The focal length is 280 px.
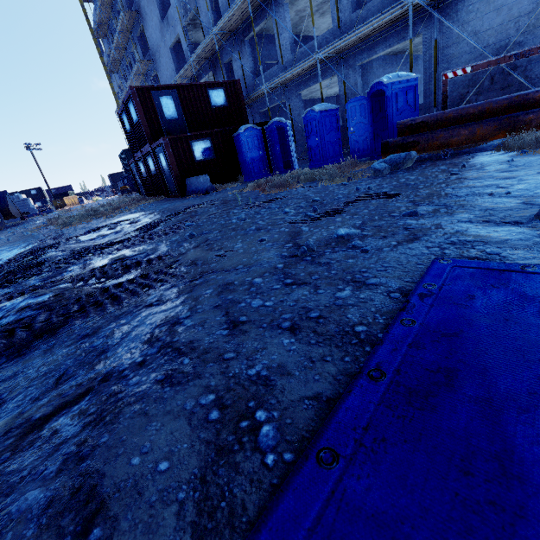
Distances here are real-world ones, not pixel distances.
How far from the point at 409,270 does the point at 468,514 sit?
4.70ft

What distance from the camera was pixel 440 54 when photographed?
9603 millimetres

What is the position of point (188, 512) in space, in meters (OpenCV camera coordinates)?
(-0.24, 0.72, 0.83)

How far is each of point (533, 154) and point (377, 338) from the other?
574 centimetres

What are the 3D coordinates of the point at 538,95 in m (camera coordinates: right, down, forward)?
(5.79, -3.76, 5.95)

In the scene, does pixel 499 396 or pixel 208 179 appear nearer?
pixel 499 396

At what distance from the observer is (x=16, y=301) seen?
3.38 meters

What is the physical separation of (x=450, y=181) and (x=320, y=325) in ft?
13.0

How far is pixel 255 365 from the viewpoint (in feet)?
4.44

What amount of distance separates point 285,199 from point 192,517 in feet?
19.4

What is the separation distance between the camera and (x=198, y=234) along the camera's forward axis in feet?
15.5

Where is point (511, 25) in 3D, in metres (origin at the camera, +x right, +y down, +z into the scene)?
(7.04, -7.14, 8.04)

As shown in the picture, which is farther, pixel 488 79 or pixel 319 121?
pixel 319 121

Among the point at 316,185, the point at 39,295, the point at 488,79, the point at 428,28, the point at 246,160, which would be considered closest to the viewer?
the point at 39,295

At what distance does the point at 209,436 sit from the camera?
1.05m

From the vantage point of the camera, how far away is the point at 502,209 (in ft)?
8.77

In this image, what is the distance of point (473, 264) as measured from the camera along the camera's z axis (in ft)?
5.71

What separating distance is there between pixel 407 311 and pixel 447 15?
1256cm

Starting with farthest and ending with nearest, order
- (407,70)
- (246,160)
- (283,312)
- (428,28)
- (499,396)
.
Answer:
1. (407,70)
2. (246,160)
3. (428,28)
4. (283,312)
5. (499,396)

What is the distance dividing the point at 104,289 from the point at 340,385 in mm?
2884

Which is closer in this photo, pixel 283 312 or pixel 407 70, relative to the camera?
pixel 283 312

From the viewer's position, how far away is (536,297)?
52.8 inches

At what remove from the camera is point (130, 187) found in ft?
129
